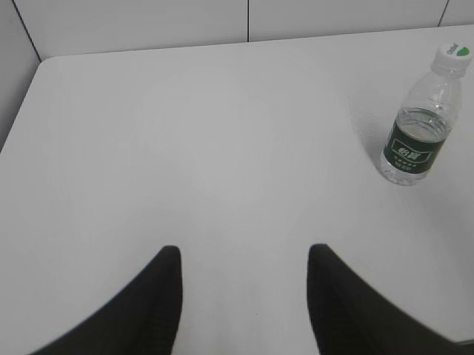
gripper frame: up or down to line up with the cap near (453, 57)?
Go up.
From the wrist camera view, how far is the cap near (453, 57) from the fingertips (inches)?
Looks like 13.8 inches.
